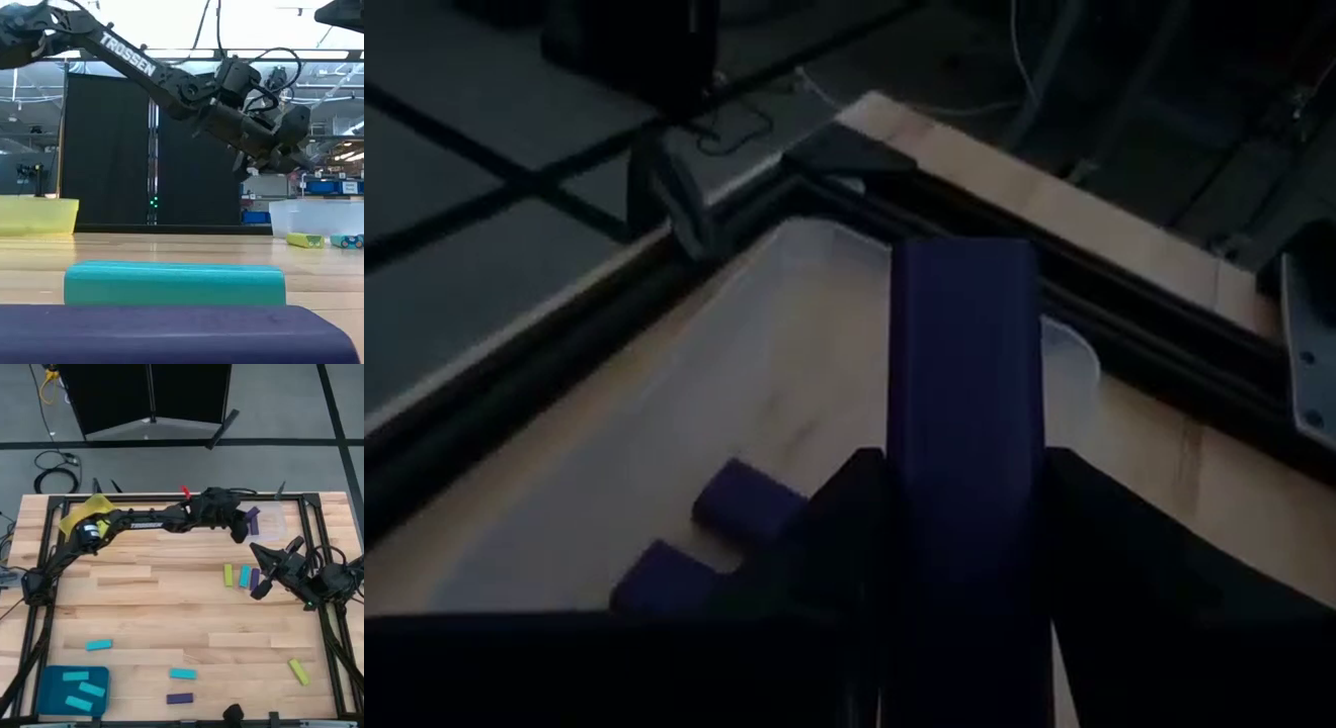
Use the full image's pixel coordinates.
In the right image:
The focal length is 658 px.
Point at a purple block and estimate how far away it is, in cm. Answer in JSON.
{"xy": [960, 405], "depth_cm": 9.3}
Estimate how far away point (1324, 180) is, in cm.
296.6
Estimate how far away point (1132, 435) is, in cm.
31.0
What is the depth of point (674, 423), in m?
0.218
